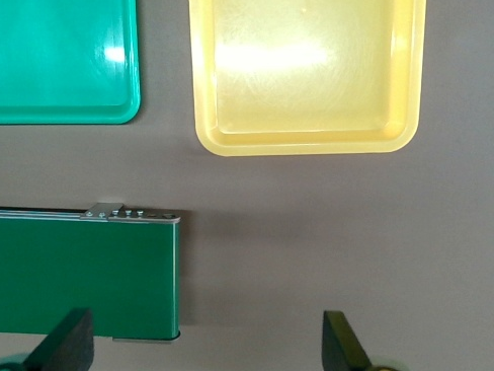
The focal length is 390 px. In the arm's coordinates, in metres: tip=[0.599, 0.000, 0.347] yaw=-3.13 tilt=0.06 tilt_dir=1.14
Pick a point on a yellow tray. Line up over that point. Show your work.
Yellow tray: at (308, 21)
Where the gripper would land: (233, 178)
Offset right in the image: about 0.091 m
Offset up in the image: about 0.189 m
Image right, in the arm's axes = (cos(yaw), sin(yaw)) = (cos(-3.13), sin(-3.13)) = (-1.000, -0.012)
Image up, in the arm's axes = (-sin(yaw), cos(yaw)) = (0.012, -1.000)
Move = offset right * image right + offset up * image up = 0.091 * (-1.000, -0.012) + 0.189 * (0.012, -1.000) = (-0.089, -0.190) m
New position = tip + move = (0.599, 0.000) + (-0.089, -0.190) = (0.510, -0.190) m
Length of the move = sqrt((-0.089)^2 + (-0.190)^2) = 0.210 m
Lined up before moving (within 0.02 m)? 0.210 >= 0.02, so no
